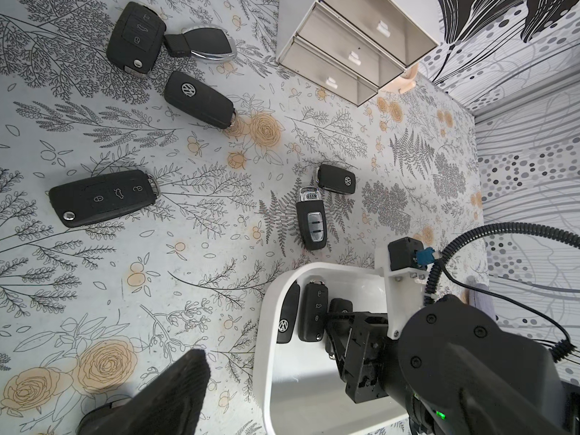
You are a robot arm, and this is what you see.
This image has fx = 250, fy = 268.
Q1. You're trying to reach the car key @ (x=93, y=200). Move left or right? Answer in a sentence.
A1. Pretty sure it's left.

Q2. Determine if the end effector, advanced 0.2m along its pointing direction, would still be short of the car key @ (x=93, y=200). Yes or no?
A2. no

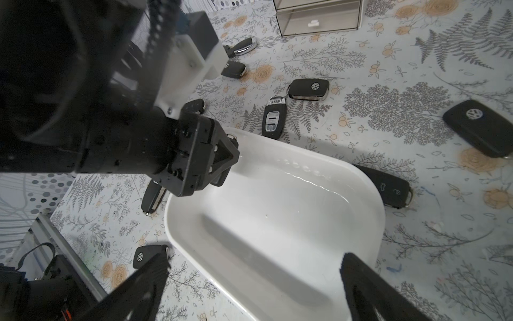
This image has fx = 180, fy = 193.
Q3. You're trying to reach the black fob @ (x=305, y=89). Move left or right? Answer in a sentence.
A3. Pretty sure it's right.

Q4. Determine if the end effector, advanced 0.2m along its pointing direction, would still be short of the black fob @ (x=305, y=89). Yes or no?
A4. yes

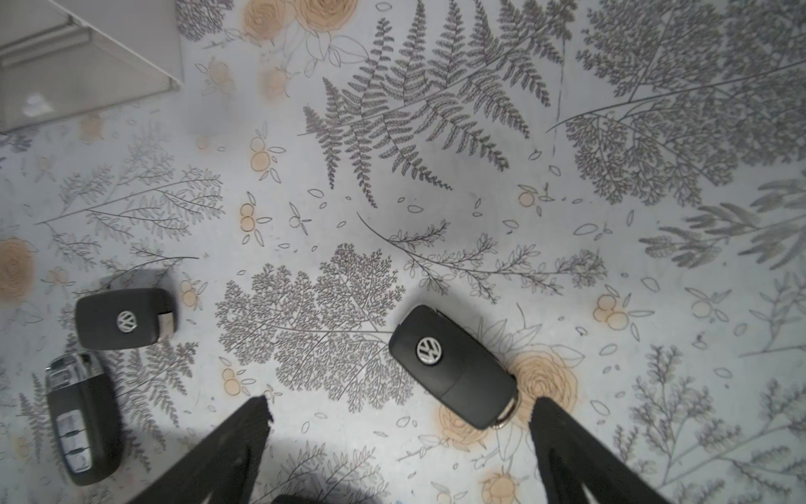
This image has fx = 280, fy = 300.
Q5. You're trying to reach the black car key @ (x=457, y=370). Move left or right? Answer in a sentence.
A5. Pretty sure it's right.

Q6. Determine if the end effector, advanced 0.02m along its pointing direction, would still be short of the black car key @ (x=457, y=370). Yes or no?
A6. yes

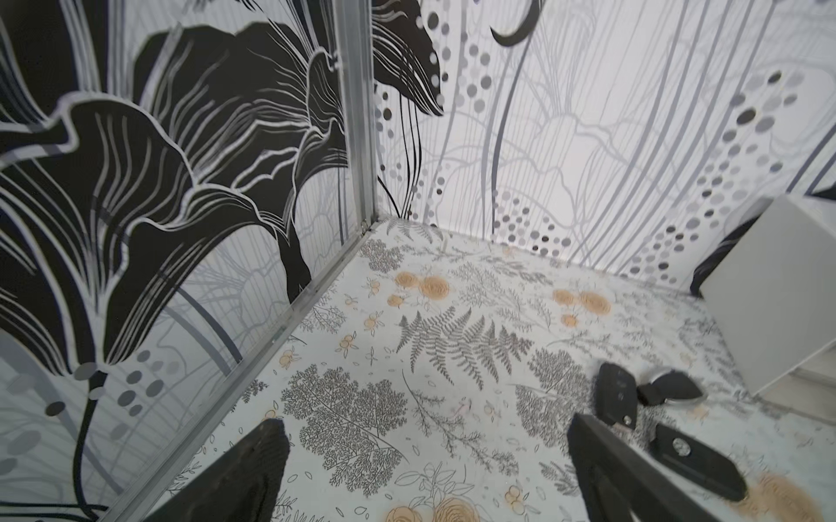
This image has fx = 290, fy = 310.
Q7. You're trying to reach the Audi-style fob @ (x=677, y=450). Move left or right? Answer in a sentence.
A7. Pretty sure it's right.

Q8. Determine if the end effector, advanced 0.062m along its pointing direction, would still be short of the Audi-style fob @ (x=677, y=450). Yes or no?
A8. yes

